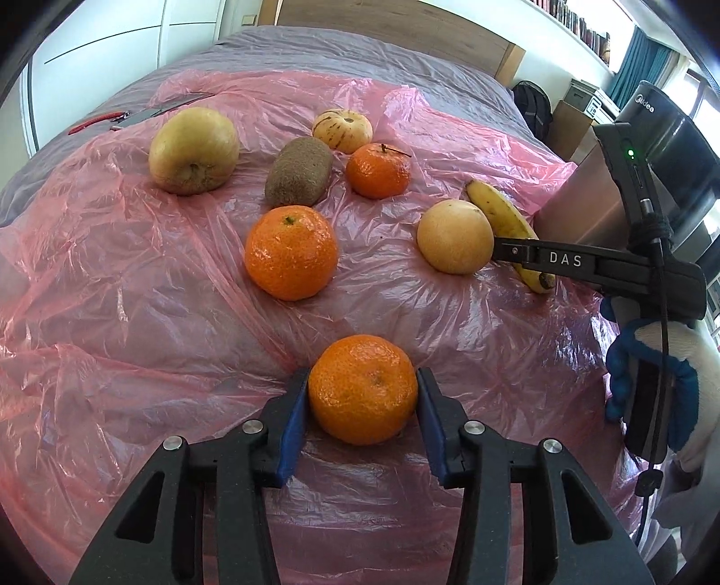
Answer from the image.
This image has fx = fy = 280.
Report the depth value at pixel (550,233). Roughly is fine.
9 inches
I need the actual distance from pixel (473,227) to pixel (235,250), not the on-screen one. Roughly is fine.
5 inches
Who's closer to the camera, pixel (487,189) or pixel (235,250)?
pixel (235,250)
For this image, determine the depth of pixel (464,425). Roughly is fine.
3 inches
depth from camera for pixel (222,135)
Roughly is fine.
6 inches
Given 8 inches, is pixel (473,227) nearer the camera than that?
yep
